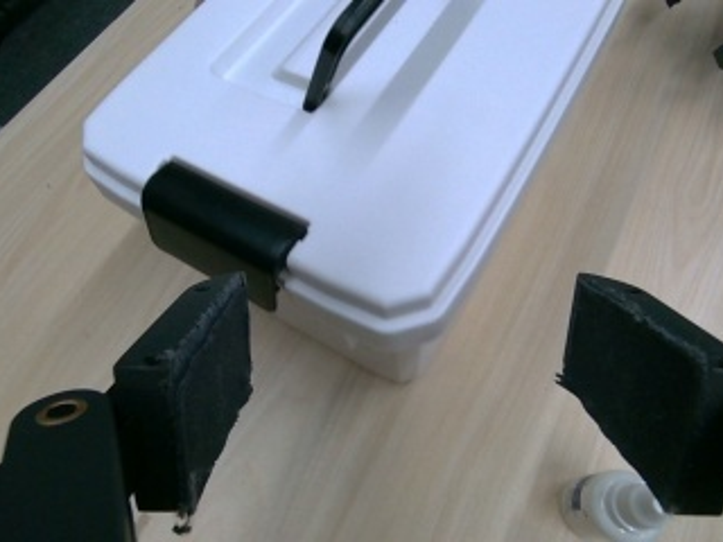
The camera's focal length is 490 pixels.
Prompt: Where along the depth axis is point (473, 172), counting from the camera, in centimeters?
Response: 18.0cm

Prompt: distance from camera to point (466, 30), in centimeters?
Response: 21.4cm

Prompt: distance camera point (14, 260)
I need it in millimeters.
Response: 364mm

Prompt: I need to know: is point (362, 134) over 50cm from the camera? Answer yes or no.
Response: No

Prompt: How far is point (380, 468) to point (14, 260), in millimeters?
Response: 307mm

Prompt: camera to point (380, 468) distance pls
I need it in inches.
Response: 10.8in

